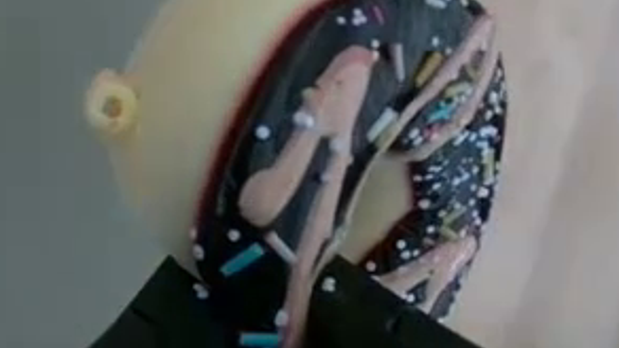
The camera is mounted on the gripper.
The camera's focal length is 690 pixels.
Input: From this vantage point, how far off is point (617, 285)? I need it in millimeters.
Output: 450 mm.
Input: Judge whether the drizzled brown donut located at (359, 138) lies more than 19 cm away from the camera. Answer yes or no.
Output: No
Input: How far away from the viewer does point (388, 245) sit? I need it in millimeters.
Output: Roughly 111 mm.
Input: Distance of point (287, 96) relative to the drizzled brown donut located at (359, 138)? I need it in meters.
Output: They're about 0.013 m apart.
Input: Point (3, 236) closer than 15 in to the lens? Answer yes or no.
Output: Yes
